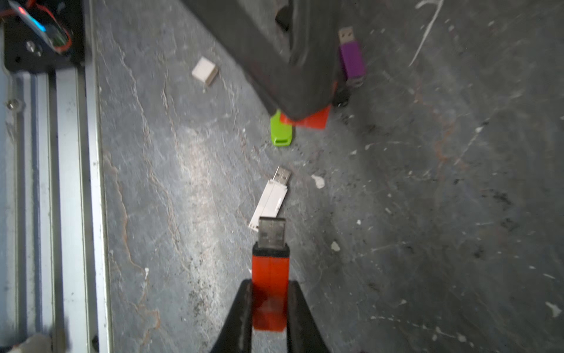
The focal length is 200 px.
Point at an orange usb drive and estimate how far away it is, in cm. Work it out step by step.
Position in the image: (271, 250)
Edges: (268, 330), (271, 218)
Size in the image = sqrt((271 - 268)^2 + (330 - 218)^2) = 112 px
Actual size: about 4.8 cm
Distance from the camera = focal length * actual size / size in the image = 200 * 4.8 / 112 = 8.6 cm
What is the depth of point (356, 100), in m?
0.178
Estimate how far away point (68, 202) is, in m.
0.179
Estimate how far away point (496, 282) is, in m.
0.159
